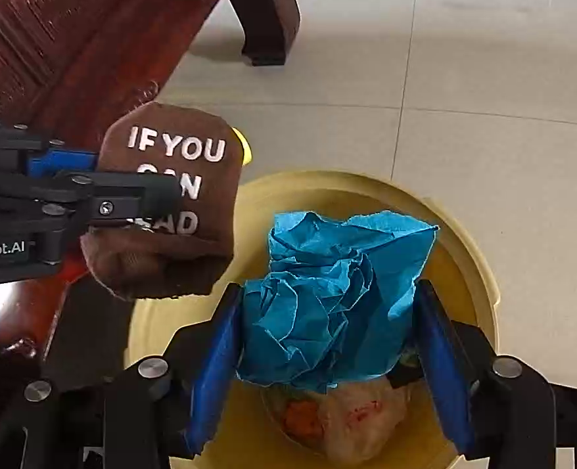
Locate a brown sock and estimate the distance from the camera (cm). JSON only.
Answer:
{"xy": [211, 209], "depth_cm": 16.9}

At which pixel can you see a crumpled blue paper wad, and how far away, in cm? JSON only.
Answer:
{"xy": [334, 293], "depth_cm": 10.4}

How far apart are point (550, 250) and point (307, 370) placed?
544mm

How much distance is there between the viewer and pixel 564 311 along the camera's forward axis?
46.1 cm

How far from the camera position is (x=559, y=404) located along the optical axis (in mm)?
63

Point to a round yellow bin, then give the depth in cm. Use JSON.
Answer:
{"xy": [466, 261], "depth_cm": 27.3}

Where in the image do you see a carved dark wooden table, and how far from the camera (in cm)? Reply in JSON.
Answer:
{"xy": [77, 12], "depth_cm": 33.7}

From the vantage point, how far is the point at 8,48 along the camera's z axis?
276 mm

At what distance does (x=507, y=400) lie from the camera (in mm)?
63

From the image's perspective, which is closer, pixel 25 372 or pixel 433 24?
pixel 25 372

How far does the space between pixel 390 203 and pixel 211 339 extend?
24.6 cm

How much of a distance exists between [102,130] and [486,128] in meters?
0.584

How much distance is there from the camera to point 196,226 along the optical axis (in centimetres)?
16.7

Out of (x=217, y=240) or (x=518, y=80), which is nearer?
(x=217, y=240)

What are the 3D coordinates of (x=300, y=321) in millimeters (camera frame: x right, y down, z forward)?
(3, 23, 105)

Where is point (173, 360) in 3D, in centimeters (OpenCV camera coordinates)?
(-2.6, 2.9, 8.5)

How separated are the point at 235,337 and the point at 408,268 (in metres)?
0.050

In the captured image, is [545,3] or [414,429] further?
[545,3]

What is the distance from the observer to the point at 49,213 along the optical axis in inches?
3.91

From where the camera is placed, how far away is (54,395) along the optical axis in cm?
6.9

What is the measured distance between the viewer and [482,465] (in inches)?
16.43
